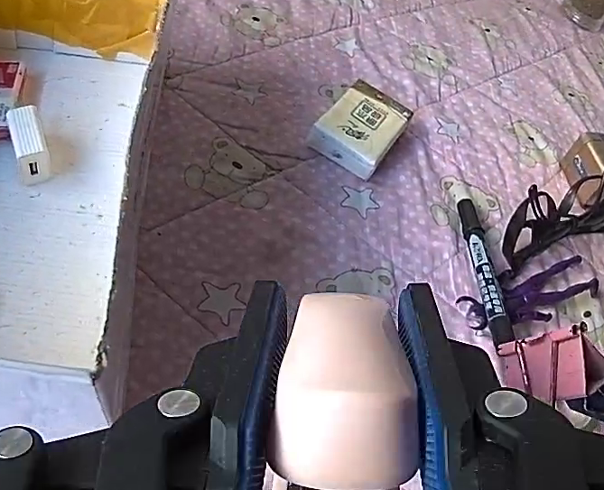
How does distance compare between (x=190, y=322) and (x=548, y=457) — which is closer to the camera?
(x=548, y=457)

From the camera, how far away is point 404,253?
0.377 m

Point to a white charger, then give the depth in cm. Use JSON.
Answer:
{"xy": [30, 157], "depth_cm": 31.5}

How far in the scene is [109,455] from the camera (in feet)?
0.237

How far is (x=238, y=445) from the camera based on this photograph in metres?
0.078

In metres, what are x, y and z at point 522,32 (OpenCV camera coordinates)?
(0.273, -0.257, 0.610)

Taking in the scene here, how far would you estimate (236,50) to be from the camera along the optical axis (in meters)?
0.460

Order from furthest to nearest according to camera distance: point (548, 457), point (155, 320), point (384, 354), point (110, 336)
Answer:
point (155, 320) > point (110, 336) > point (384, 354) > point (548, 457)

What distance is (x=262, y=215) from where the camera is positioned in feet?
1.205

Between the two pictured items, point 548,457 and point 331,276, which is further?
point 331,276

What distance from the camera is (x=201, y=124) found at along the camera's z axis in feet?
1.313

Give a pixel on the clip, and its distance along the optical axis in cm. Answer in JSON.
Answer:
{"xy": [558, 355], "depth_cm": 13.6}

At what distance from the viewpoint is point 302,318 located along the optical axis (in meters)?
0.107

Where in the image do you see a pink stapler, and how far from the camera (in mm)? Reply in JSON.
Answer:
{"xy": [346, 392], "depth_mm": 83}

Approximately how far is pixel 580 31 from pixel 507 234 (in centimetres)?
48.2

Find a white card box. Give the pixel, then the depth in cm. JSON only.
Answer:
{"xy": [361, 130], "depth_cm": 40.1}

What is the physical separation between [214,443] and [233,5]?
49.4cm

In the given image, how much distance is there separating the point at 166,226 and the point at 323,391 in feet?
0.911

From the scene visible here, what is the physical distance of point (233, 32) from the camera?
0.471m

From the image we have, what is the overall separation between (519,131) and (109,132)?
0.364 metres

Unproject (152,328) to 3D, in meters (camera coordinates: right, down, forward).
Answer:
(-0.085, 0.049, 0.306)

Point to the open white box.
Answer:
[138, 175]
